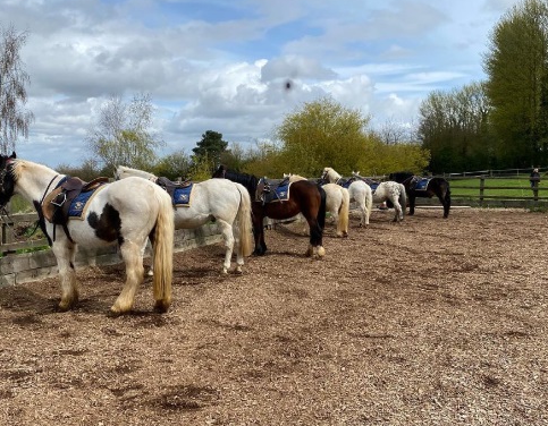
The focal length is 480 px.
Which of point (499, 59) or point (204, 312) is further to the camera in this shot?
point (499, 59)

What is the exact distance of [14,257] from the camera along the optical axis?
22.0ft

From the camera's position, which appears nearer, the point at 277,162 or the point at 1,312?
the point at 1,312

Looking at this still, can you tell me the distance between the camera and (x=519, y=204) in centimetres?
1984

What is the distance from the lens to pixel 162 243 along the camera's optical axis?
18.2ft

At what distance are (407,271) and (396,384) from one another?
4813 mm

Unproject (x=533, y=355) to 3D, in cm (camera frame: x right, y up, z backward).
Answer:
(233, -128, -444)

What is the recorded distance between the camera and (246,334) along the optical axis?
500cm

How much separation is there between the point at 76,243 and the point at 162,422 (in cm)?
324

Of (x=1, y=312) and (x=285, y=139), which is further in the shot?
(x=285, y=139)

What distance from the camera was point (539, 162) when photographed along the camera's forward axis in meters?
37.7

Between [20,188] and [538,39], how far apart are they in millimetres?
38521

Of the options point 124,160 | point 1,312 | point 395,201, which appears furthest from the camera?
point 124,160

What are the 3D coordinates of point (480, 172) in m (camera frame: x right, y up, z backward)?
(16.25, 3.17, -38.86)

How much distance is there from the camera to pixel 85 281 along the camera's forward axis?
7.22 metres

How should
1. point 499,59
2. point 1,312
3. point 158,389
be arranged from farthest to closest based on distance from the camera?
1. point 499,59
2. point 1,312
3. point 158,389

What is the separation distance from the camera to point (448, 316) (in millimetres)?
5663

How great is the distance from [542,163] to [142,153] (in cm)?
3132

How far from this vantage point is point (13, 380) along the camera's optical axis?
146 inches

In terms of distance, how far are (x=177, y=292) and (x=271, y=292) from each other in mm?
1332

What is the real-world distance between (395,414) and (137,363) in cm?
219

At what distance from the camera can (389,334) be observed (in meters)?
5.02

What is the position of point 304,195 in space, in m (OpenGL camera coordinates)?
(0.62, 0.36, -9.92)
